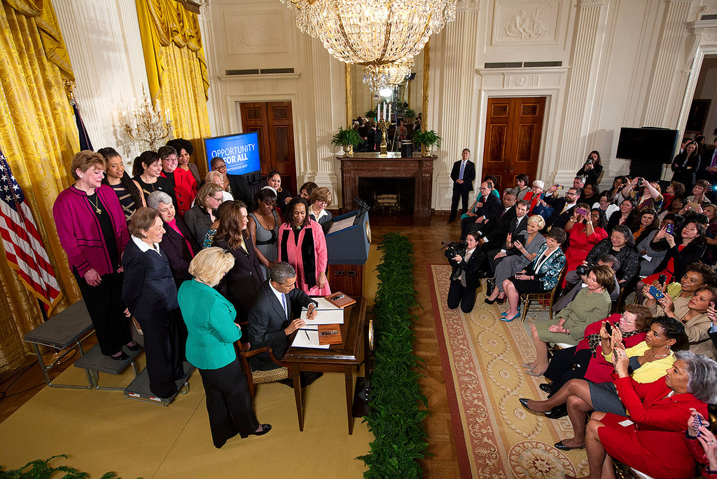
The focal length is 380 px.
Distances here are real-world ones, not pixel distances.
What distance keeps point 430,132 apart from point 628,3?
15.3ft

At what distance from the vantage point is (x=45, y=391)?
3703 mm

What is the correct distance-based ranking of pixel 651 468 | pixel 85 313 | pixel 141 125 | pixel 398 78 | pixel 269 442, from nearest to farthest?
1. pixel 651 468
2. pixel 269 442
3. pixel 85 313
4. pixel 141 125
5. pixel 398 78

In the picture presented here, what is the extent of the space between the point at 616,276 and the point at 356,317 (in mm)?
3176

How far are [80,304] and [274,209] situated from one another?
235cm

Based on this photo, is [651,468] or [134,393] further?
[134,393]

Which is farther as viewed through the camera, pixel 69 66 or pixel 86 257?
pixel 69 66

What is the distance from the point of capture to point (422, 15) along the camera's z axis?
4.07 metres

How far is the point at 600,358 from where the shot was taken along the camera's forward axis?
3.03 metres

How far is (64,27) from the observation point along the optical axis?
4.93 meters

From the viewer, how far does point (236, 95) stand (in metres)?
9.23

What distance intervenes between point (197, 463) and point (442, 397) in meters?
2.19

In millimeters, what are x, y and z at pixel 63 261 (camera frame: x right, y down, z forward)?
(-3596, 264, 4590)

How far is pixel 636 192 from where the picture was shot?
6.68m

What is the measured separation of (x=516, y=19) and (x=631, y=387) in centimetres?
810

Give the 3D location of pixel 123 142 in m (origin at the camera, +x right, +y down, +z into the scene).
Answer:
(-3.68, -1.51, 5.90)

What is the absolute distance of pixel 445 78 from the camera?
8.53m

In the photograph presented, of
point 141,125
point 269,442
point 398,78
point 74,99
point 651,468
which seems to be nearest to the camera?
point 651,468

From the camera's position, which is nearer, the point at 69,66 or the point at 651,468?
the point at 651,468

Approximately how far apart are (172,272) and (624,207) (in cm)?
602

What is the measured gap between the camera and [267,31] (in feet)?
28.7

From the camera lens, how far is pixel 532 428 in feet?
10.6

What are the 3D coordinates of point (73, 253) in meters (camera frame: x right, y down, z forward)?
(-2.67, 0.13, 3.53)
